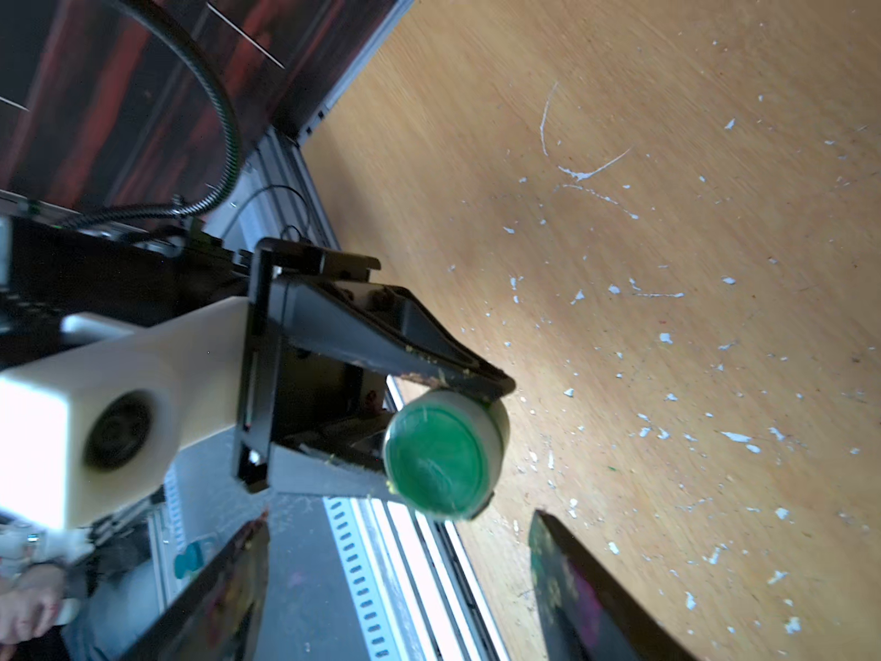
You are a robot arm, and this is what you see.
Should the TCP slide left or right to align with the green lid?
right

As viewed from the wrist camera, by how much is the green lid above or below the gripper's line?
up by 1.3 cm

What's the distance to the green lid from the camera position?
10.4 cm

